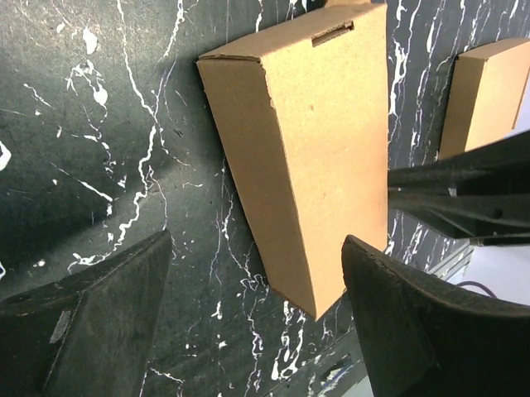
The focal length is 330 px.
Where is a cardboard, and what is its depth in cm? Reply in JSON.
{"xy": [296, 93], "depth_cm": 14.8}
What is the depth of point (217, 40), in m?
0.17
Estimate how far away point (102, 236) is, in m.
0.16
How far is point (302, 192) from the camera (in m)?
0.17
